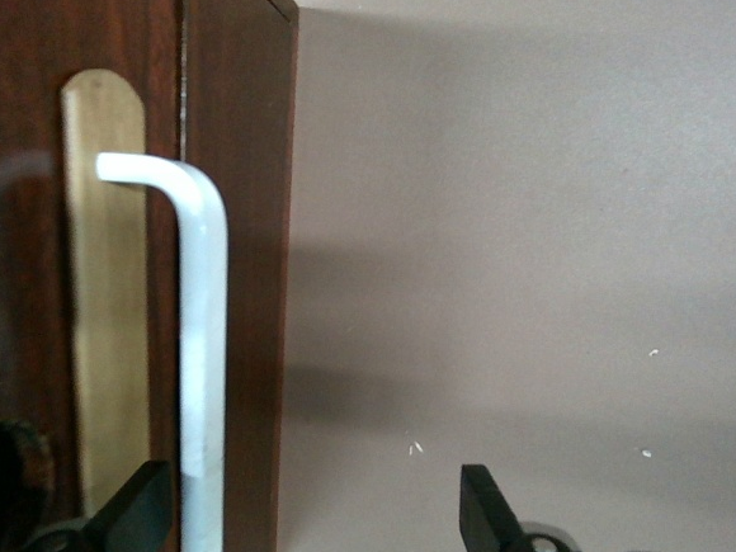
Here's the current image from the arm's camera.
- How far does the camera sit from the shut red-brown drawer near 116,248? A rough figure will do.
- I'd estimate 14 centimeters.
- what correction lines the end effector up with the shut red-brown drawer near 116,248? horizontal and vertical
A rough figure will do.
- The offset is 6 centimeters to the left and 8 centimeters up.
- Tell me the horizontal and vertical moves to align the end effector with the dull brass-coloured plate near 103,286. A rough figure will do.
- Move 6 centimeters to the left and 7 centimeters up.
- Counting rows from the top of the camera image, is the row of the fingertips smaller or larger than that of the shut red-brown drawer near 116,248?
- The row number is larger for the fingertips.
